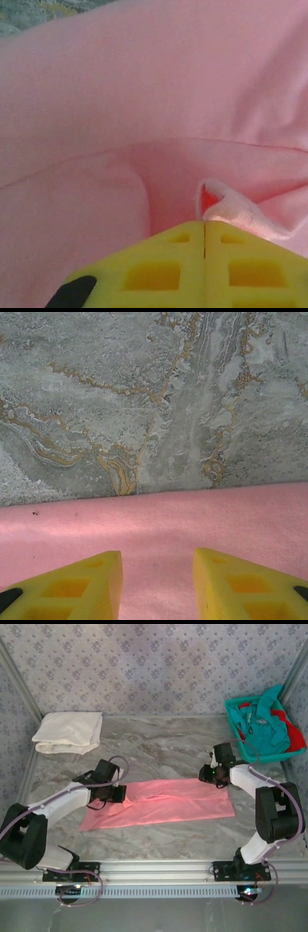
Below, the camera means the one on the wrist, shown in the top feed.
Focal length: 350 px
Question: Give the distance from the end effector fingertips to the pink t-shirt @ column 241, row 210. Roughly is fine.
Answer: I estimate 3 centimeters.

